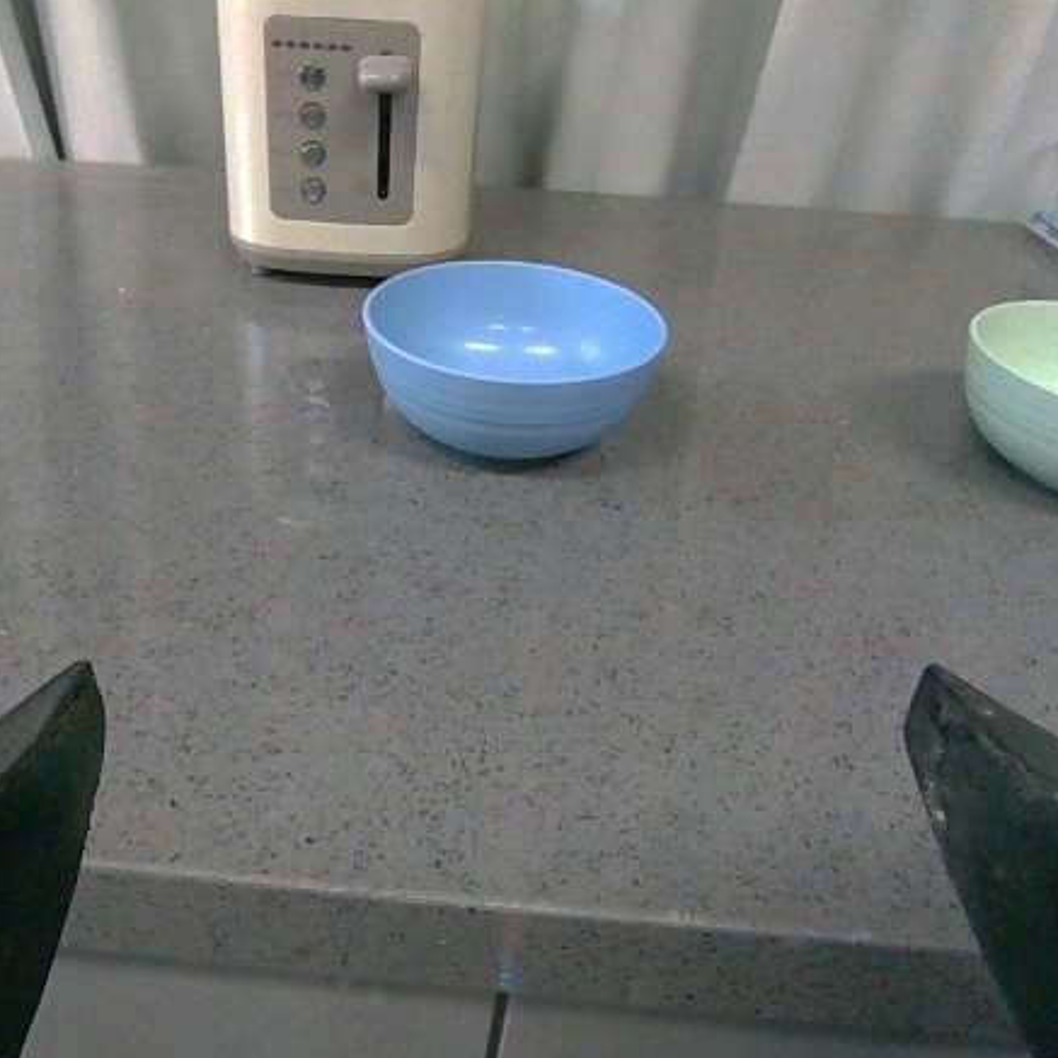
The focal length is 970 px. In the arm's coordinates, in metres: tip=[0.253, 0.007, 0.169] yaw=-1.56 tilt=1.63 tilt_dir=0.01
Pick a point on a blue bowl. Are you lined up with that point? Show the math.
Blue bowl: pixel (516, 359)
Spot straight below the gripper: below the image
Gap right in the image ≈ 0.050 m
Gap up in the image ≈ 0.390 m
Image right, in the arm's axes = (cos(yaw), sin(yaw)) = (cos(-1.56), sin(-1.56)) = (0.011, -1.000)
Image up, in the arm's axes = (-sin(yaw), cos(yaw)) = (1.000, 0.011)
Move = gap right × image right + gap up × image up = 0.050 × (0.011, -1.000) + 0.390 × (1.000, 0.011) = (0.391, -0.046) m
New position = tip + move = (0.253, 0.007) + (0.391, -0.046) = (0.644, -0.039) m
Length of the move = √(0.391² + (-0.046)²) = 0.394 m
Lined up (within 0.02 m)? 0.394 ≥ 0.02, so no
